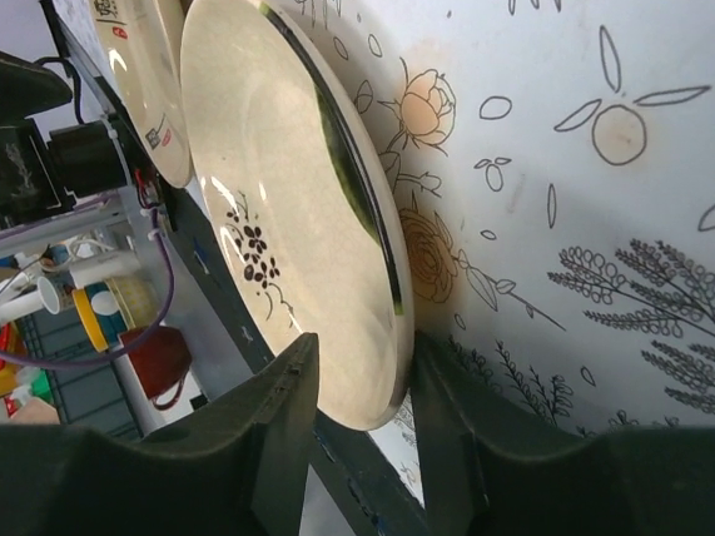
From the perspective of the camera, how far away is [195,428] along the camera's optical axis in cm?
7.7

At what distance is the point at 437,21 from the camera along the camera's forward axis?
0.325ft

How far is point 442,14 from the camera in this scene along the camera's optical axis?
97 millimetres

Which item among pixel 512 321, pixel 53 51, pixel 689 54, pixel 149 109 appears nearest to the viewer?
pixel 689 54

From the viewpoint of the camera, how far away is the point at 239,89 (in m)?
0.175

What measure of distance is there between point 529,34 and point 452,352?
8.3 cm

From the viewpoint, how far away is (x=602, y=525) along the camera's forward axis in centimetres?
3.3

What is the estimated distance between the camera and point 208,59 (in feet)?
0.559

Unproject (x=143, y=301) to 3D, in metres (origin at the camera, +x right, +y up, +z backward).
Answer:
(-0.351, -0.055, -0.813)

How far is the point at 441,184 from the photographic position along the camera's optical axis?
11.6 centimetres

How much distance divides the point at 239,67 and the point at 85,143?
33.3 centimetres

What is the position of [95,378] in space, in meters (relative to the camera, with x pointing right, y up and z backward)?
(-1.314, -0.557, -2.473)

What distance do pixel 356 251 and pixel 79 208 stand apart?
72.9cm

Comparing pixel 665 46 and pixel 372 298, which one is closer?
pixel 665 46

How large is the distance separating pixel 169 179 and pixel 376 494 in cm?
21.6

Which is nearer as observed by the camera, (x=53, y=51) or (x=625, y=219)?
(x=625, y=219)

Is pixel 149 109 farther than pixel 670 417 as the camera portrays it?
Yes

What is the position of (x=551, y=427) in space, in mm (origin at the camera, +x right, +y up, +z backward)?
(31, -26, -77)

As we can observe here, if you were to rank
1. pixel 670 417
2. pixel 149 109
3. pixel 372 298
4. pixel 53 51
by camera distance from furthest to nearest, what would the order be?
pixel 53 51, pixel 149 109, pixel 372 298, pixel 670 417

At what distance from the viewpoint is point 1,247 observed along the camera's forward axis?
0.700 meters

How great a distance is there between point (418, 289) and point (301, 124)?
0.212 feet

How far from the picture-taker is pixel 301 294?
0.205 m

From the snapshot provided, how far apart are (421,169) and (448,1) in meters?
0.037
